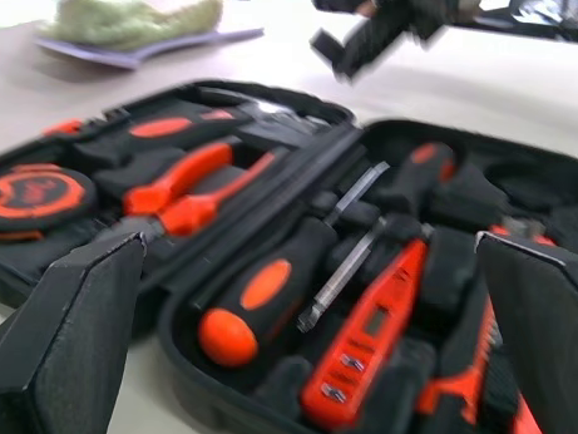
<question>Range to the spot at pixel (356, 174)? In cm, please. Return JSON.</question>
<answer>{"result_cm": 28.4}</answer>
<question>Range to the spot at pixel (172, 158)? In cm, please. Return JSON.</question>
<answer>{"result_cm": 27.7}</answer>
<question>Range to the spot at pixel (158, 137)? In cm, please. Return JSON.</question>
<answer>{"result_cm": 29.2}</answer>
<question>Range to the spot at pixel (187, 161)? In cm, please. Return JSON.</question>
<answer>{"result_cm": 26.8}</answer>
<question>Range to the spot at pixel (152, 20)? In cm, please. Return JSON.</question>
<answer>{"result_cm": 54.3}</answer>
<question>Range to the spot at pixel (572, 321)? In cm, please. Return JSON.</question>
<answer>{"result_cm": 7.3}</answer>
